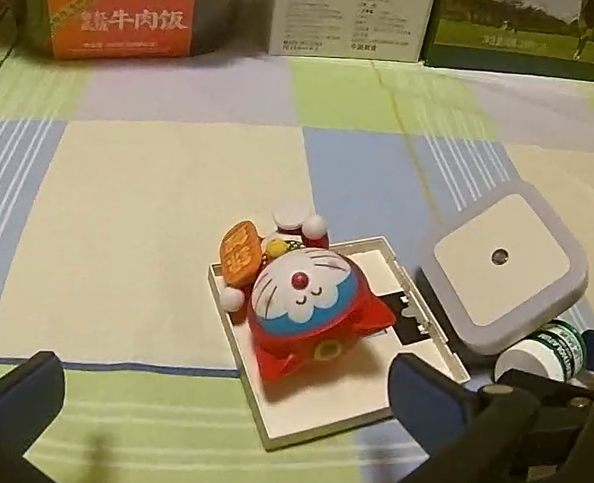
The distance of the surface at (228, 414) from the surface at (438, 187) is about 18.9 centimetres.
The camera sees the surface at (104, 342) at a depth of 21.0 centimetres.
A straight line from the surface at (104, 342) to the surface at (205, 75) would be 22.5 centimetres long.
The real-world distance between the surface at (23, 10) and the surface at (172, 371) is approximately 28.0 centimetres.
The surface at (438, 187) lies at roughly 32.1 centimetres from the camera.
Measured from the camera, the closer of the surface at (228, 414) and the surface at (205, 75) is the surface at (228, 414).
